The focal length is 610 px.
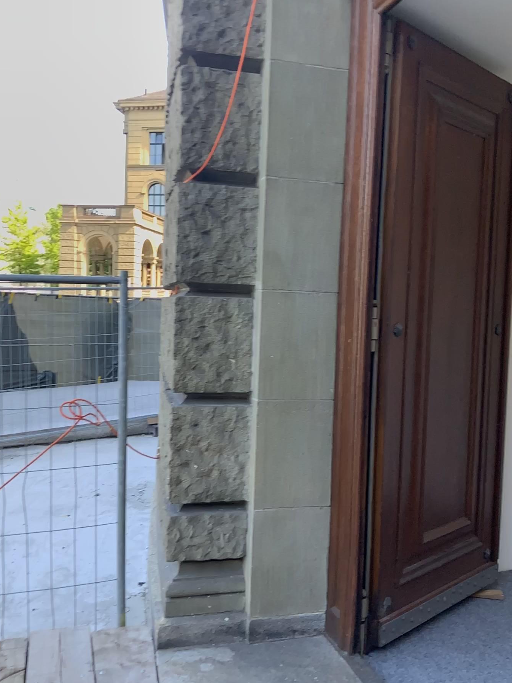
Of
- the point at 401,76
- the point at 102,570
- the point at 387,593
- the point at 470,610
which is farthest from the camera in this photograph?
the point at 102,570

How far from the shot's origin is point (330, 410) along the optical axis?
2.87 m

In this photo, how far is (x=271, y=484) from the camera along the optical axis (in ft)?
9.36

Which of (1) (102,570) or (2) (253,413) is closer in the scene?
(2) (253,413)

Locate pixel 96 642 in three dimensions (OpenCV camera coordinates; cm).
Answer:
(-74, 140, 286)

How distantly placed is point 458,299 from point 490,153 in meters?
0.80

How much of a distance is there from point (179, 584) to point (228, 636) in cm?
33

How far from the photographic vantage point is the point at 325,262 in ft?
9.26

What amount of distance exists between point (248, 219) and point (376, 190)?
1.95 feet

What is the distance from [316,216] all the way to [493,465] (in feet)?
5.76

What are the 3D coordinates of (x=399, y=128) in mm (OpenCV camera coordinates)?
(641, -954, 2700)

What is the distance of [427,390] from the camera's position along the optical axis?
2.95m

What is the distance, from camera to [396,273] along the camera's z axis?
2766 mm

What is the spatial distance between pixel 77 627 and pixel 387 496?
1721mm

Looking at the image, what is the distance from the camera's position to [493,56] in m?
3.12

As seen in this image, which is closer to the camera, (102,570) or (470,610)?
(470,610)

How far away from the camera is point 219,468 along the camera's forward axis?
285 centimetres

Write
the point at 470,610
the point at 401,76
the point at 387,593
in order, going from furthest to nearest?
the point at 470,610 → the point at 387,593 → the point at 401,76

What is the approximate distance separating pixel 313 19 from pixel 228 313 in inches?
54.6

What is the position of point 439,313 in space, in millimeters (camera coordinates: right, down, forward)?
(904, -137, 2993)

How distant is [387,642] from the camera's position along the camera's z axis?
2898 mm

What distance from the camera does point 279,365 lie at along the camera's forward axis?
282 cm

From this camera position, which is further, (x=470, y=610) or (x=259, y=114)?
(x=470, y=610)
